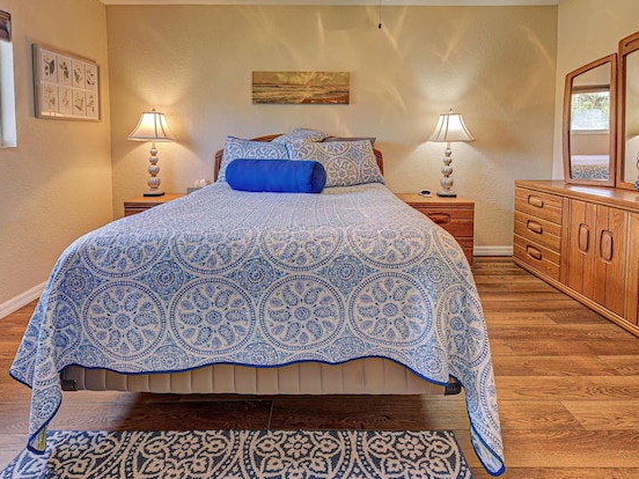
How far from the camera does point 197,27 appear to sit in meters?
4.58

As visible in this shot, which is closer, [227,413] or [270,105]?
[227,413]

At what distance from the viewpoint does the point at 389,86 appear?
15.3 feet

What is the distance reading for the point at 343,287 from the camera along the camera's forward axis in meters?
1.75

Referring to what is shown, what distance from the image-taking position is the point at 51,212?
377cm

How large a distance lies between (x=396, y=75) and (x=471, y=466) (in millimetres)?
3594

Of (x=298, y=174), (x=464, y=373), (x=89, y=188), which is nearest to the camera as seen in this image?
(x=464, y=373)

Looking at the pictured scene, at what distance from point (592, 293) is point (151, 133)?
3355mm

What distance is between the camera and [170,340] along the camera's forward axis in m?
1.75

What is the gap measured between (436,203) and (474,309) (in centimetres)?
258

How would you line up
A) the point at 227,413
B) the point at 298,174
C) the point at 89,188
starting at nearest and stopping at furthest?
the point at 227,413 → the point at 298,174 → the point at 89,188

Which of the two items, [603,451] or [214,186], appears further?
[214,186]

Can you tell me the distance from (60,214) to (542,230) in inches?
135

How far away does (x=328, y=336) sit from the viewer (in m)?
1.75

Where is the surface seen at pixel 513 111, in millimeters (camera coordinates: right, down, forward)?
(1654, -1091, 4713)

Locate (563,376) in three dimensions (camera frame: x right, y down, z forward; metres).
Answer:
(1.05, 0.59, 2.37)

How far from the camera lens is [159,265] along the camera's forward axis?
1.76m

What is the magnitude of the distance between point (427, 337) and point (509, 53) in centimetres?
370

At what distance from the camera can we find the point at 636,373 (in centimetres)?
240

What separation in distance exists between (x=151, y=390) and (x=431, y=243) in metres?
1.03

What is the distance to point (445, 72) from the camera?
4.65m

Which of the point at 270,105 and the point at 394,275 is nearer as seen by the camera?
the point at 394,275

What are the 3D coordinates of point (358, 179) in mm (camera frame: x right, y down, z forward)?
(271, -417, 3880)
